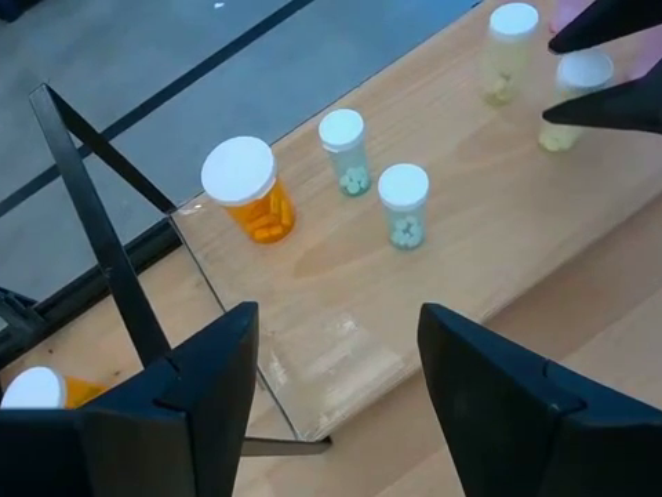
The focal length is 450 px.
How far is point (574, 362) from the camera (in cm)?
27.6
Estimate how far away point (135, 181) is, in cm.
30.9
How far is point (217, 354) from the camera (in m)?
0.08
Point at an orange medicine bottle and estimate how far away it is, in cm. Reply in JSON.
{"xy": [240, 170], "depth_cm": 26.2}
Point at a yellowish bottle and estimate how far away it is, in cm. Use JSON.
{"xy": [512, 26], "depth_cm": 26.0}
